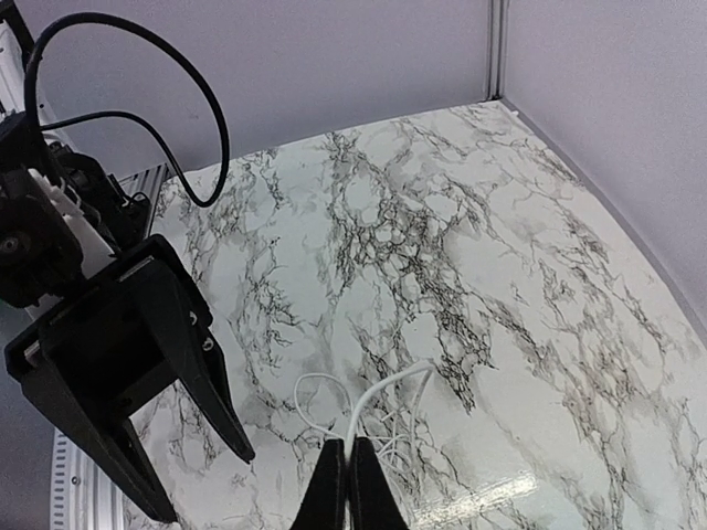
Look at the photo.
Going straight from the surface at <320, 266> to the surface at <242, 377> covers 17cm.
As far as I can tell, the surface at <477, 141> is 61cm from the camera.
The estimated depth of the surface at <442, 20> from the camera is 62cm.
Of the surface at <286, 49> and the surface at <91, 484>, nearest the camera position is the surface at <91, 484>.
The surface at <398, 211> lies at roughly 53cm from the camera.
